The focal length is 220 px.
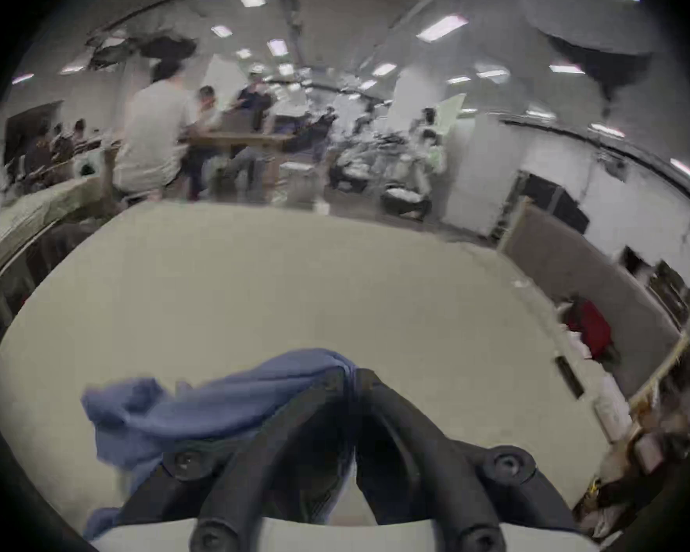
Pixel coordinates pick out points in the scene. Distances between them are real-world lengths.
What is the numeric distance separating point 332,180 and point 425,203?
59.79 inches

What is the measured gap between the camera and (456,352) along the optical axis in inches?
16.68

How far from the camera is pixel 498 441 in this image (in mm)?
253

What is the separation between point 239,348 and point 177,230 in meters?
0.534

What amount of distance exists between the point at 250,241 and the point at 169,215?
0.413 m

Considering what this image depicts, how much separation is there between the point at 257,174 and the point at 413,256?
8.414ft

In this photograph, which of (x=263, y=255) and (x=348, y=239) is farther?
(x=348, y=239)

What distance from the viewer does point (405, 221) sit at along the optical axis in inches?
109.03

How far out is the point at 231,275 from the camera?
0.479 m

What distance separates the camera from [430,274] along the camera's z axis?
685 millimetres

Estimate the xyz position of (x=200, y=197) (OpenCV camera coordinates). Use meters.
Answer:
(-1.564, -0.851, 1.990)

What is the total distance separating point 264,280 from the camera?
49.2 cm

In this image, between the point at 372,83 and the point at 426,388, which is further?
the point at 372,83

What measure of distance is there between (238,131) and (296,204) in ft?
3.655

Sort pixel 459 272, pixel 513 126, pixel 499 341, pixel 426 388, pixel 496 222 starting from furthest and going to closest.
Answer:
pixel 513 126 → pixel 496 222 → pixel 459 272 → pixel 499 341 → pixel 426 388

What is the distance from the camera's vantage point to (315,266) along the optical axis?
0.579 m

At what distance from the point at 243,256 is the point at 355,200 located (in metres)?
2.794

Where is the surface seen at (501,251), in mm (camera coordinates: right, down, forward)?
(948, -149, 1133)

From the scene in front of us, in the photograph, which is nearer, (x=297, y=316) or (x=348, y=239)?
(x=297, y=316)

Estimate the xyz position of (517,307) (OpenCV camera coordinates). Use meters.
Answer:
(0.614, 0.112, 0.637)

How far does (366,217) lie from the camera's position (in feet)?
8.425

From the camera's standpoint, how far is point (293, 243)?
2.171ft

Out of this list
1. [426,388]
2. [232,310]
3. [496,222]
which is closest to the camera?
[426,388]
